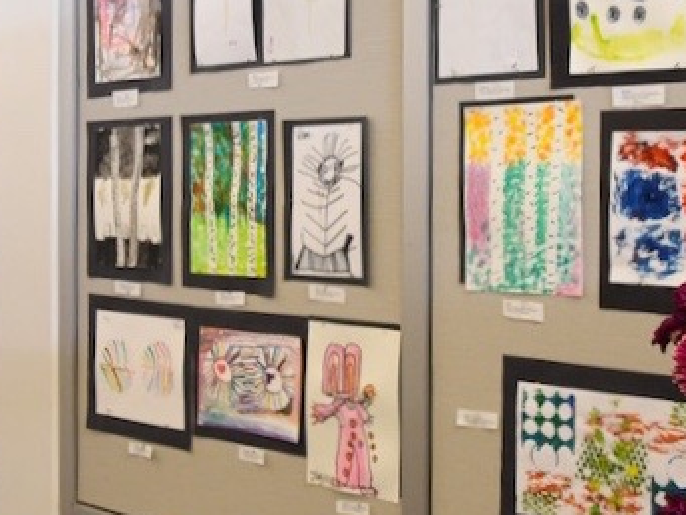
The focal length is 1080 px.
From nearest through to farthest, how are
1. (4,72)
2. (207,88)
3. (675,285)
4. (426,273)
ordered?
(675,285) < (426,273) < (207,88) < (4,72)

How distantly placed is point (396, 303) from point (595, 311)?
1.41 feet

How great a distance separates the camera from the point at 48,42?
275 centimetres

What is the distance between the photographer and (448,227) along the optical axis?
78.9 inches

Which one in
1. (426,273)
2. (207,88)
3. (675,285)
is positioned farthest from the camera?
(207,88)

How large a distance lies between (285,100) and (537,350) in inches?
30.4

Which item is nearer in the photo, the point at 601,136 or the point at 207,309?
the point at 601,136

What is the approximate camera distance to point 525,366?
1908 millimetres

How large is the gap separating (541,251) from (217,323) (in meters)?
0.85

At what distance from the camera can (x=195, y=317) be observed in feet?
8.12

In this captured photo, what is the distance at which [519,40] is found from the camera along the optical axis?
188 centimetres

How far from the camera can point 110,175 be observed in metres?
2.66

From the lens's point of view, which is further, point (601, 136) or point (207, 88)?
point (207, 88)

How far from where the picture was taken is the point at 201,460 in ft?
8.21

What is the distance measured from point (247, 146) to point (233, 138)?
46 mm

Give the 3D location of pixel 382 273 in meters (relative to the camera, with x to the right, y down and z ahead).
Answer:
(0.08, 0.03, 2.12)

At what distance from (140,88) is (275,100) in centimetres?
45

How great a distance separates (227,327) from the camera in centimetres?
241

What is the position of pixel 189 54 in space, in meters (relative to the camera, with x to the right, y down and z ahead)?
(-0.35, -0.46, 2.46)

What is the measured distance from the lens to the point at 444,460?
204 cm

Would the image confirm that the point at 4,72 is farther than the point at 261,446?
Yes

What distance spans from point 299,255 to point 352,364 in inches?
10.1

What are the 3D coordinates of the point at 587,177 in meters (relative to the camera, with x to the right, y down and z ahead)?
(0.41, -0.13, 1.81)
